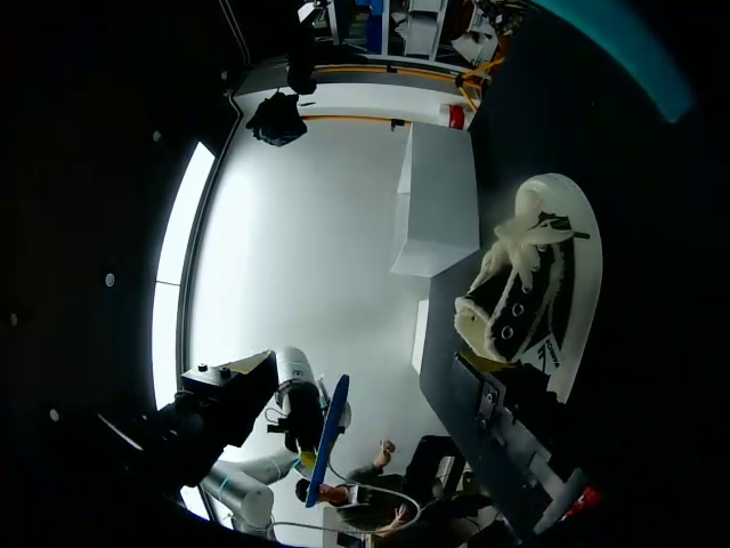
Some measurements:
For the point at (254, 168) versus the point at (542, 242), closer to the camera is the point at (542, 242).
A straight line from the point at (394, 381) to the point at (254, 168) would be 212 centimeters long.
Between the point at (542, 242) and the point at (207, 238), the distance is 226 centimeters.
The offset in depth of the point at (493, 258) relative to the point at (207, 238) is -157 centimeters.
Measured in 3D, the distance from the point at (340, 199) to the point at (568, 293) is 178 centimeters.
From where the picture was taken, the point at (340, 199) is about 179 centimeters away.
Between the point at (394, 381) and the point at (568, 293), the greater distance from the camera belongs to the point at (394, 381).
